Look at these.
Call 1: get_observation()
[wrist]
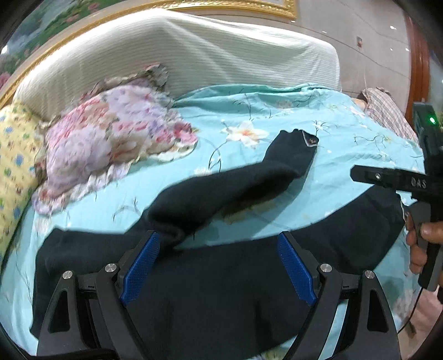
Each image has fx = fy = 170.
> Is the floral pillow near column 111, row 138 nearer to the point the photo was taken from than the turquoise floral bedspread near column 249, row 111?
Yep.
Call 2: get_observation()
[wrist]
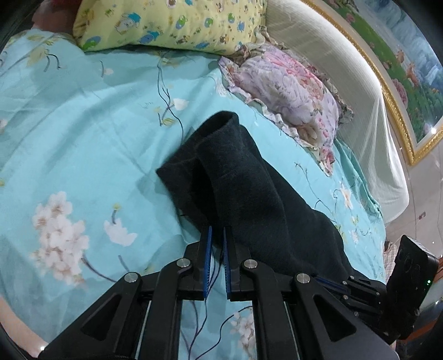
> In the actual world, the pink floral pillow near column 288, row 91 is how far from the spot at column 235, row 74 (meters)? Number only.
0.141
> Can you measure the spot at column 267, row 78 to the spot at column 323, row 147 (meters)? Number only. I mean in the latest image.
0.266
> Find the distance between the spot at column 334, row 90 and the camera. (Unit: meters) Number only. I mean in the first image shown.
0.561
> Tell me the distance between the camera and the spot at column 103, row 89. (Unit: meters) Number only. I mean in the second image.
0.136
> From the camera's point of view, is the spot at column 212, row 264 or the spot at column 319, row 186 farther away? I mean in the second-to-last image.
spot at column 319, row 186
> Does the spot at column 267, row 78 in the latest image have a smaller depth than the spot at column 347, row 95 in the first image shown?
Yep.
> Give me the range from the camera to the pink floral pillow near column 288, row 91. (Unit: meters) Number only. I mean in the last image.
0.363
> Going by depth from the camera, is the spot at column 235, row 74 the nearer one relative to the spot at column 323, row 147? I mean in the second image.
Yep.
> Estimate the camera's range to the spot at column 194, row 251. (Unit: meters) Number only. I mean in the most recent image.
0.093
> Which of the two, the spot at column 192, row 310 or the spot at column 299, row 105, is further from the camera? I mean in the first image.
spot at column 299, row 105
